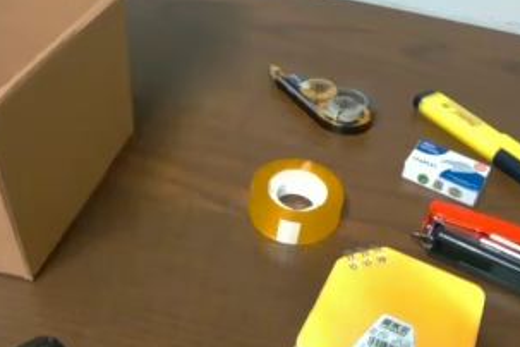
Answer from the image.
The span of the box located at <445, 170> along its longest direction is 0.051 m.
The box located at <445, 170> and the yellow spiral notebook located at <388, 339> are 0.138 m apart.
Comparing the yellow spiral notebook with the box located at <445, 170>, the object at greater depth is the box.
